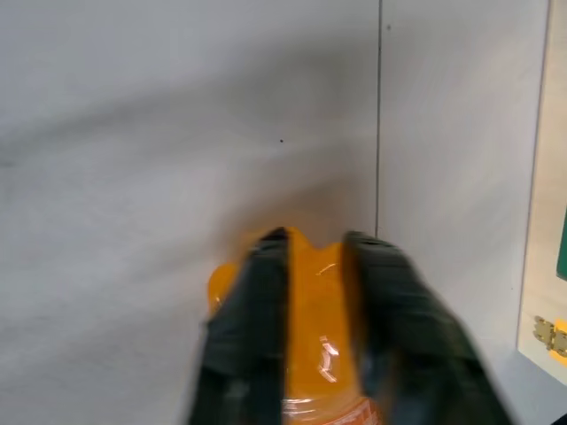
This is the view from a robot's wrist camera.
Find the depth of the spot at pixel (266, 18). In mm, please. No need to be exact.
94 millimeters
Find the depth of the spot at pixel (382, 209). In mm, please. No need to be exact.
144 millimeters
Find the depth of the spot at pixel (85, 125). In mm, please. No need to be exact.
81 millimeters
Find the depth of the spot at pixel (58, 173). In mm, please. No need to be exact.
82 millimeters
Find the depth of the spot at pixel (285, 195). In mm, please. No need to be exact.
117 millimeters
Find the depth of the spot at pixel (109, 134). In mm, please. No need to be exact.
84 millimeters
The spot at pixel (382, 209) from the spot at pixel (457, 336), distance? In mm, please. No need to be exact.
85 millimeters
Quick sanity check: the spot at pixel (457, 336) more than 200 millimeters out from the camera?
no
